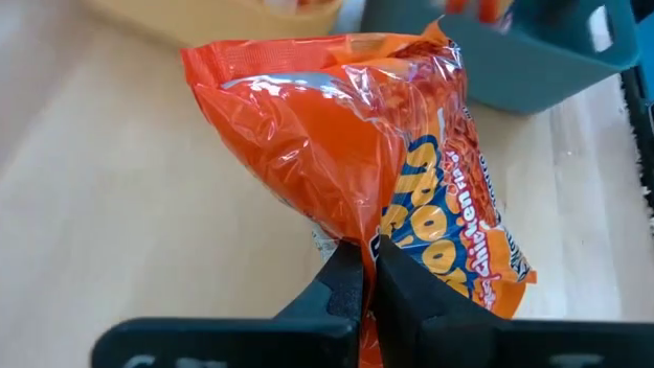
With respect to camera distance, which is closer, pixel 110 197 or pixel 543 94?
pixel 110 197

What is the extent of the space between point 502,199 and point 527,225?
2.7 cm

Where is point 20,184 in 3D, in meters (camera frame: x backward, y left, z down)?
(-0.190, 0.172, 0.000)

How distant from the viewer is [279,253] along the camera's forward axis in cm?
20.7

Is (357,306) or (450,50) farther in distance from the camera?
(450,50)

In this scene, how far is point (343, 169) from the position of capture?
94mm

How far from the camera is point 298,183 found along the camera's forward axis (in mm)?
95

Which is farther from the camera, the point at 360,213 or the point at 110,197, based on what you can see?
the point at 110,197

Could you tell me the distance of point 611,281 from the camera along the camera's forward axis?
255mm

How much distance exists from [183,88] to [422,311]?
9.03 inches

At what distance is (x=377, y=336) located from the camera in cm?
9.0

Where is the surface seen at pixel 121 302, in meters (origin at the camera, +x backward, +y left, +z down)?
(-0.178, 0.109, 0.063)

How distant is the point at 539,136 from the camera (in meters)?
0.297

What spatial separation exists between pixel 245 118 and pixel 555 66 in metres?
0.239

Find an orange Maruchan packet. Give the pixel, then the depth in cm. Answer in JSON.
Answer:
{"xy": [339, 134], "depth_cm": 9.6}

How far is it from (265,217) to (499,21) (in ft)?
0.684

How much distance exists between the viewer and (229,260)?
199 mm

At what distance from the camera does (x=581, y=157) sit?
0.299 metres
